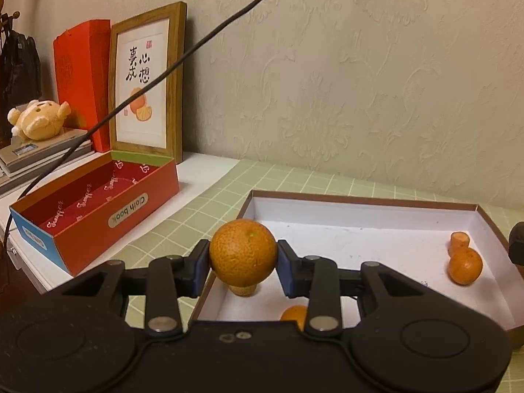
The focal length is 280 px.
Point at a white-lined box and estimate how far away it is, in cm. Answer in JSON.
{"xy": [361, 222], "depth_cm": 33.5}
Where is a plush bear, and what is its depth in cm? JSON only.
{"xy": [40, 119], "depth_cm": 56.9}
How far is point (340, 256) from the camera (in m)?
0.29
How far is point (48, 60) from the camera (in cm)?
85.6
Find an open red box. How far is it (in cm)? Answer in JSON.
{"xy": [104, 211], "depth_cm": 30.7}
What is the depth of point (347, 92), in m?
0.44
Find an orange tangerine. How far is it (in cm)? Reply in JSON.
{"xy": [242, 252], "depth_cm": 13.3}
